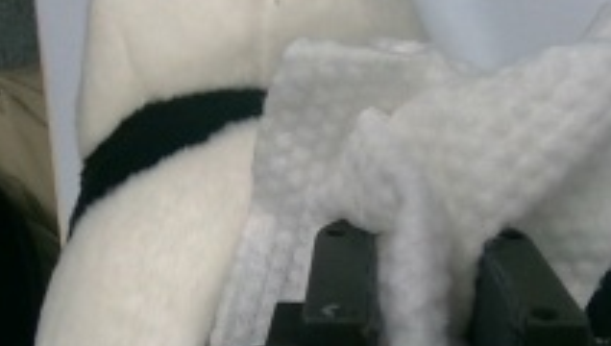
[request] depth from camera for the surface at <148, 128>
[reply] about 0.161 m
[request] If I drew a straight line from the white wipe at <465, 165> to the surface at <27, 315>, how long would it be?
[reply] about 0.324 m
[request] Is the surface at <557, 24> more than 0.4 m from where the picture was taken?
[reply] nope
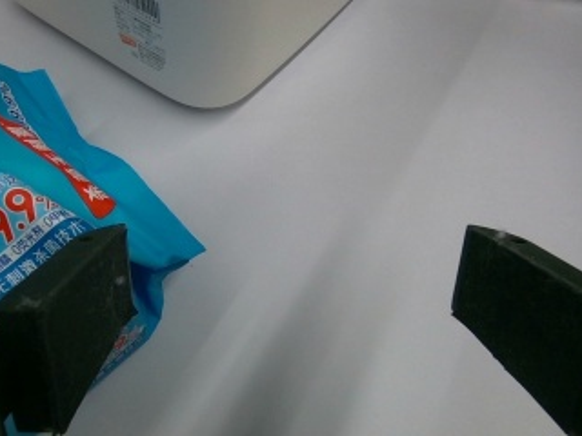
[request] depth from camera for the bin at <191, 44>
[reply] about 0.163 m
[request] If I drew a straight line from the bin at <191, 44> to the surface at <462, 69>, how long would it be?
[reply] about 0.198 m
[request] Is the surface at <73, 186> more than 0.2 m from where the picture was taken?
[reply] nope
